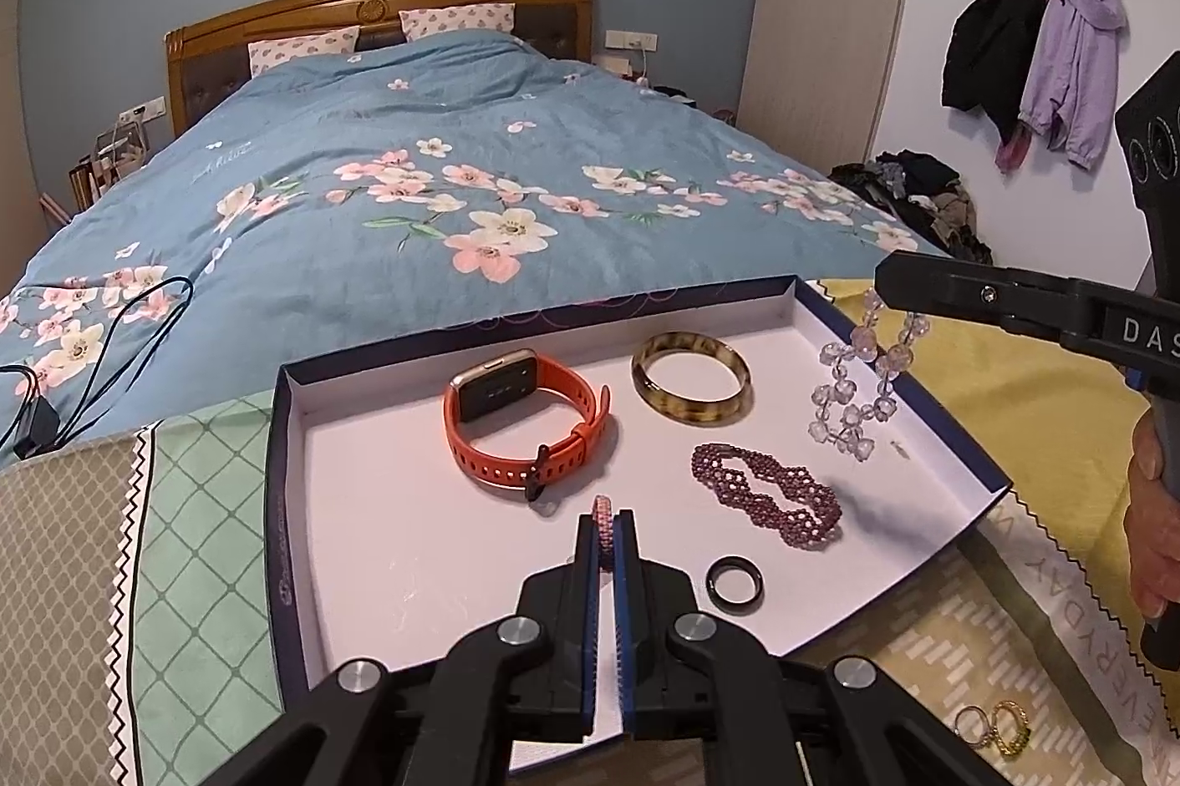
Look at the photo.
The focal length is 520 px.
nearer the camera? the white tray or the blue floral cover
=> white tray
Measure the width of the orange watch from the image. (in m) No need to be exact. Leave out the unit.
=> 0.07
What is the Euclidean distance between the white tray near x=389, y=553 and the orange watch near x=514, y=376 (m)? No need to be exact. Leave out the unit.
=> 0.10
